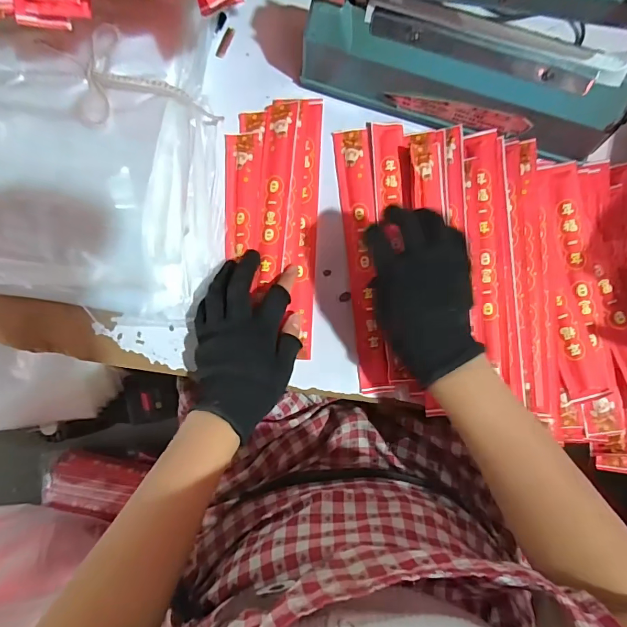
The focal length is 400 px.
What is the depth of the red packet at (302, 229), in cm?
41.9
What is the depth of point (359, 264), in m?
0.418
